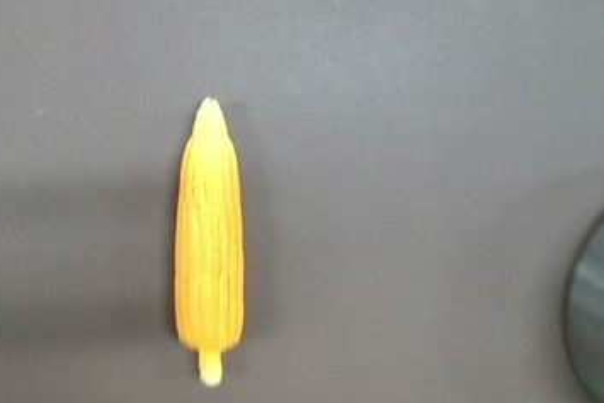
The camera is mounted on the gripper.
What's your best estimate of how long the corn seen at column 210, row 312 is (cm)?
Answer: 21.0
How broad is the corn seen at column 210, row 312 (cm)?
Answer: 4.6
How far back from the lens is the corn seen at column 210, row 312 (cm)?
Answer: 46.3
